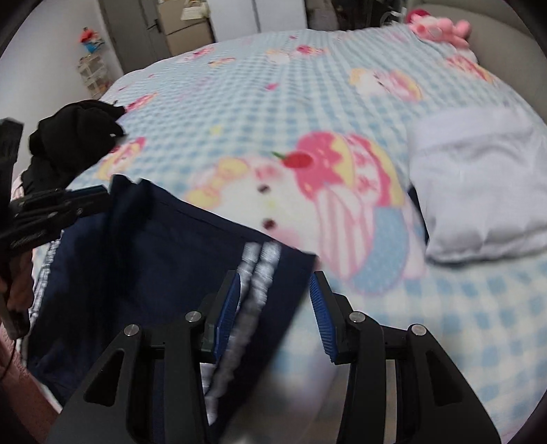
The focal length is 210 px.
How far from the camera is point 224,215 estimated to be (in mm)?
187

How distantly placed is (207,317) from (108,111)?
2.158 feet

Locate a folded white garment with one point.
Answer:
(482,183)

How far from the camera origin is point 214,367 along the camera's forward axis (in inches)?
4.07

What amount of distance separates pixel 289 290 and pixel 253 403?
0.078 meters

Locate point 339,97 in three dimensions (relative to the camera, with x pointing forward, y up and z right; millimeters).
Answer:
(296, 205, 109)

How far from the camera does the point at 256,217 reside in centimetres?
18.0

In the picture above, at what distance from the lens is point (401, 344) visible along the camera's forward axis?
6.2 cm

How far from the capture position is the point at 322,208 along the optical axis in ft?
0.575

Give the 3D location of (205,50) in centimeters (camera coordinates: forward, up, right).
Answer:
(81.2, 90.5, -35.4)

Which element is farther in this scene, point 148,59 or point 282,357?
point 148,59

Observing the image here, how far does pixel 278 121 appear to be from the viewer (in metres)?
0.271

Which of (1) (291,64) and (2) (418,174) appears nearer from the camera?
(2) (418,174)

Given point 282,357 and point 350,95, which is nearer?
point 282,357

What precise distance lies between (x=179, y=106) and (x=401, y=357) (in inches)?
20.04

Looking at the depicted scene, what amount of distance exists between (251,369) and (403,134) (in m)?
0.296

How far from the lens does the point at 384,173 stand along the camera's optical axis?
0.191m

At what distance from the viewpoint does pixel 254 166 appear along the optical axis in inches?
8.62
